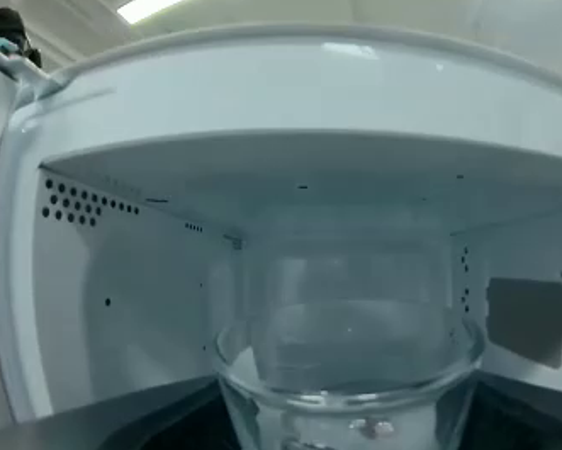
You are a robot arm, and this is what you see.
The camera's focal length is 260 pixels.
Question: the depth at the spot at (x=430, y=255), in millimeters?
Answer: It's 298 mm away.

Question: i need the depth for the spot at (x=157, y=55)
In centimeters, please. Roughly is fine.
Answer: Approximately 8 cm.

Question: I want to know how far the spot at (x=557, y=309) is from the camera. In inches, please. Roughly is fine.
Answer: The depth is 4 in.

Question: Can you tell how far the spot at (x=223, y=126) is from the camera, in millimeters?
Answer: Roughly 83 mm from the viewpoint.

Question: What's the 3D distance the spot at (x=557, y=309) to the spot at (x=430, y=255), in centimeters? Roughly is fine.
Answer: 19 cm

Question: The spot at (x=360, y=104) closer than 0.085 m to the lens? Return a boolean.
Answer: True

